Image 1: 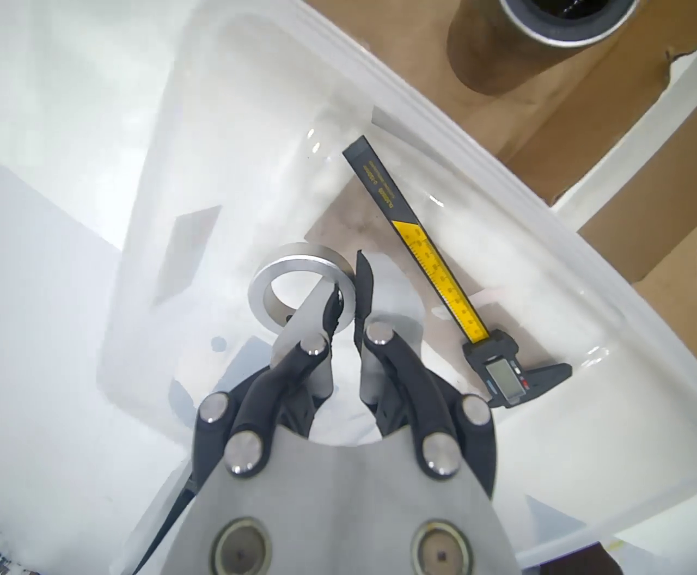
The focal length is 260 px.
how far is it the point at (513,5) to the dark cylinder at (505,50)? 1.8 cm.
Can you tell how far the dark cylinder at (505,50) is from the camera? 8.7 cm.
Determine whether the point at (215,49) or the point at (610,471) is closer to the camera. The point at (215,49).
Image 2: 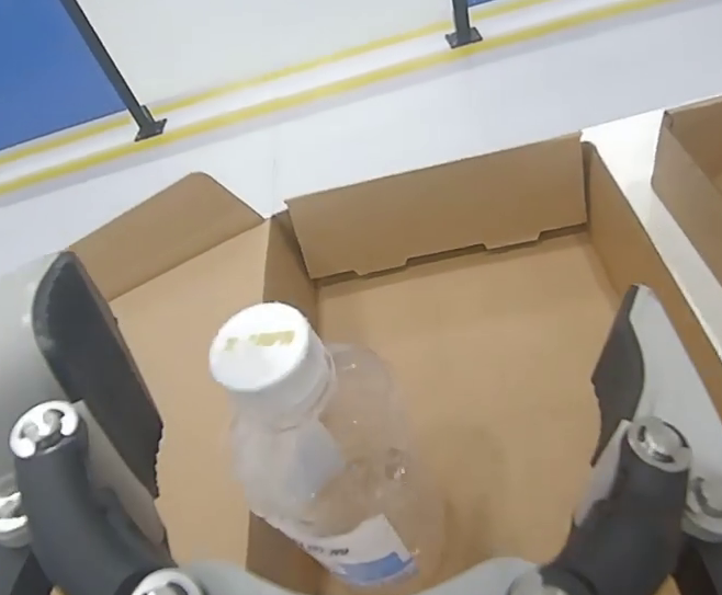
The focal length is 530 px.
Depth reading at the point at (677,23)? 184.2 cm.
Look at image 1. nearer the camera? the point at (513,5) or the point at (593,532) The point at (513,5).
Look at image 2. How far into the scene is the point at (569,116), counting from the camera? 167.1 cm.
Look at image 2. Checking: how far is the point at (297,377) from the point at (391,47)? 235.6 cm.
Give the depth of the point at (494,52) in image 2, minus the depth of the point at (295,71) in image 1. 187.1 cm.
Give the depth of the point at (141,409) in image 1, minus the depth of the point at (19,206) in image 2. -188.5 cm.
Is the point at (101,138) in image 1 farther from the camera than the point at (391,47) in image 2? Nope.
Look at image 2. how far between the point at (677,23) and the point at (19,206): 274.2 cm.
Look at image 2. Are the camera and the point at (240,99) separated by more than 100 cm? Yep.
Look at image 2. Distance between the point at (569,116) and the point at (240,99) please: 137.6 cm.
